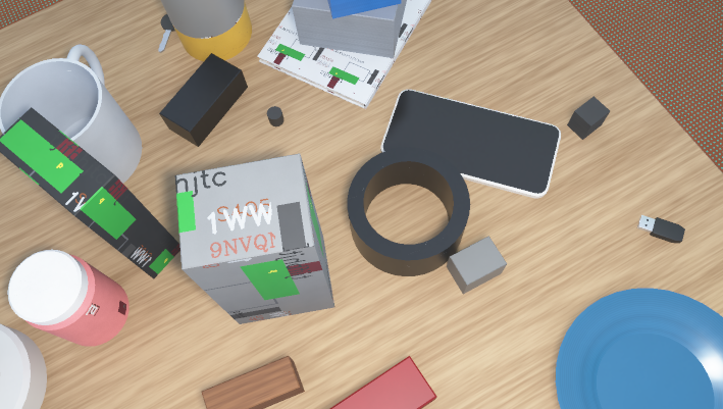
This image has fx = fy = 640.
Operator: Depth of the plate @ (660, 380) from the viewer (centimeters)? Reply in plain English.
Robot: Roughly 52.0 cm from the viewpoint.
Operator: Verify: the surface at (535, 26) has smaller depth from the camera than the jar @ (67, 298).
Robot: No.
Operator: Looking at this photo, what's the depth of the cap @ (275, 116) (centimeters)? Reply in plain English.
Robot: It's roughly 61.5 cm from the lens.
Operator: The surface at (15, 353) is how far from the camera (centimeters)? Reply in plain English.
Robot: 51.6 cm from the camera.
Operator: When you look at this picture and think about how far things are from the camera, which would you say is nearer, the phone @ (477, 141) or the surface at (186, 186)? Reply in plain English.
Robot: The surface at (186, 186).
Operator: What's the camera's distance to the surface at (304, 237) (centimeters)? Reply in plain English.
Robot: Approximately 40.2 cm.
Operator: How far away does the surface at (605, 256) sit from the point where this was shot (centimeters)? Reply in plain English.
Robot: Its depth is about 56.5 cm.
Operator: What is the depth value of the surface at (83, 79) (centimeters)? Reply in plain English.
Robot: 57.5 cm from the camera.
